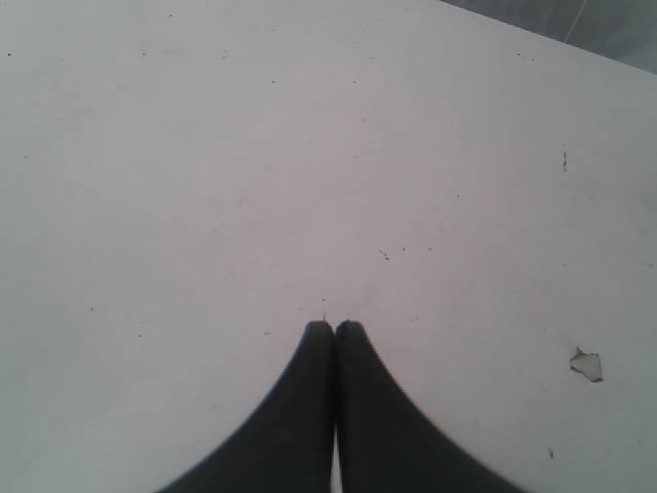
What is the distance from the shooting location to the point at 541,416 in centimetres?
28.4

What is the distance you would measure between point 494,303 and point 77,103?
33.6cm

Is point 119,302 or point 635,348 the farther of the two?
point 635,348

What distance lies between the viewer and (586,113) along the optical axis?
0.533 meters

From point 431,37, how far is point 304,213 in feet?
1.112

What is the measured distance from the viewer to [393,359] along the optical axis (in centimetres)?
28.8

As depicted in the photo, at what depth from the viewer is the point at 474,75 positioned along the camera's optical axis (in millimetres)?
543

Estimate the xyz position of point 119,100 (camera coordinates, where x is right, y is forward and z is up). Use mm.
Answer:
(-163, 400, 97)

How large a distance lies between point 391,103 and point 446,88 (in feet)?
0.244

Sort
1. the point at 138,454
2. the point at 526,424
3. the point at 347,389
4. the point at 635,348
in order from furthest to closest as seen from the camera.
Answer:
the point at 635,348 → the point at 526,424 → the point at 138,454 → the point at 347,389

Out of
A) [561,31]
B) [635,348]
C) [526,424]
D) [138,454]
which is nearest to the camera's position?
[138,454]

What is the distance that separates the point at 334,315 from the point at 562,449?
140 mm

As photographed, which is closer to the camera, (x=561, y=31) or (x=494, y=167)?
(x=494, y=167)

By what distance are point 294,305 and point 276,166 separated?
12.4cm

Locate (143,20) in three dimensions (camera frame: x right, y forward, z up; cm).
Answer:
(-17.6, 48.9, 19.5)

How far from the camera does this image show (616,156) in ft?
1.599

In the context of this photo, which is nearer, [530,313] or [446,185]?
[530,313]

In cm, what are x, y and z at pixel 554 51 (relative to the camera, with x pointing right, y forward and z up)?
(28.0, 62.6, 21.1)

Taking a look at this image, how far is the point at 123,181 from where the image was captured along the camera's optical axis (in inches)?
13.44

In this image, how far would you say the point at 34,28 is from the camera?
445 mm

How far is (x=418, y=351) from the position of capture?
295mm

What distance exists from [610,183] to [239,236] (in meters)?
0.338

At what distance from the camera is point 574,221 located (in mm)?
408
